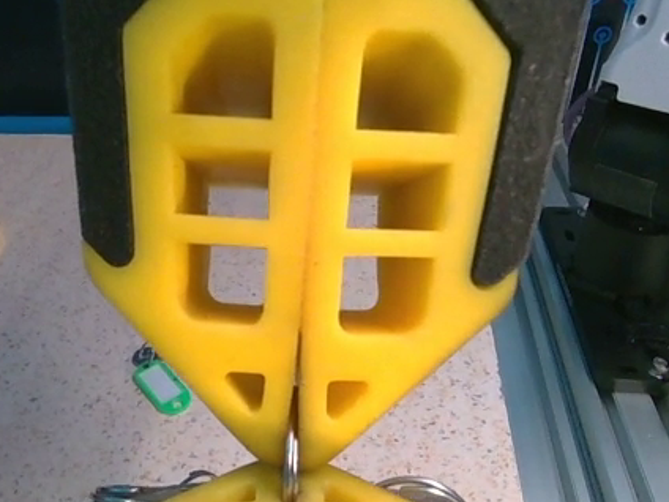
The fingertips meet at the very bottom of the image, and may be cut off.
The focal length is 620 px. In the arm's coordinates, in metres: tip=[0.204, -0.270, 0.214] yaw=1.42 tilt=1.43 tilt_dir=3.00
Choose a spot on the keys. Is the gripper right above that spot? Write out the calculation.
Keys: at (160, 387)
Going straight down, the gripper lands at: (289, 499)
Offset right in the picture ~ -0.094 m
Offset up in the picture ~ 0.215 m
Picture right, in the arm's axes = (cos(yaw), sin(yaw)) = (cos(1.42), sin(1.42)) = (0.150, 0.989)
Picture up, in the arm's axes = (-sin(yaw), cos(yaw)) = (-0.989, 0.150)
Move = offset right * picture right + offset up * picture up = -0.094 * (0.150, 0.989) + 0.215 * (-0.989, 0.150) = (-0.227, -0.061) m
Target = tip + move = (0.204, -0.270) + (-0.227, -0.061) = (-0.023, -0.331) m
Distance to move = sqrt((-0.227)**2 + (-0.061)**2) = 0.235 m
Lined up (within 0.02 m)? 0.235 >= 0.02, so no
